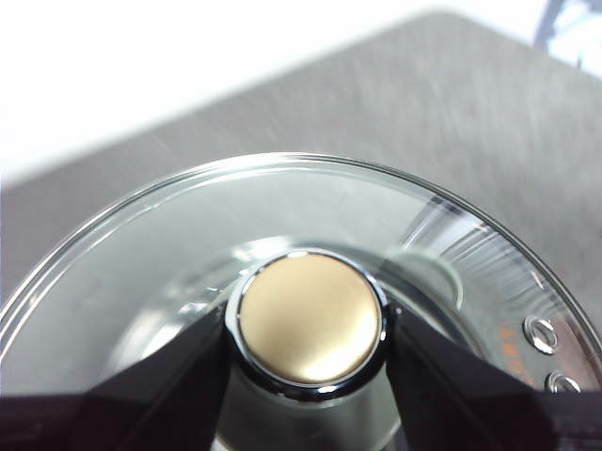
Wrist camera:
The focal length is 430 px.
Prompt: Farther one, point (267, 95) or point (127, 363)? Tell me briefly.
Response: Looks like point (267, 95).

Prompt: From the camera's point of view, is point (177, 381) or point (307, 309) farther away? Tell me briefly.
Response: I think point (307, 309).

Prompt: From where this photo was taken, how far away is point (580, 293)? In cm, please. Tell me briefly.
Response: Approximately 47.5 cm.

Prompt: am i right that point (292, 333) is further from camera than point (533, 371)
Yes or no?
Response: no

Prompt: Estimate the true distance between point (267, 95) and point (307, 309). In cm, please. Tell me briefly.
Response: About 66.1 cm, straight-line.

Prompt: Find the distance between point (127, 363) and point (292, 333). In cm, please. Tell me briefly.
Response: Around 9.2 cm, point to point.

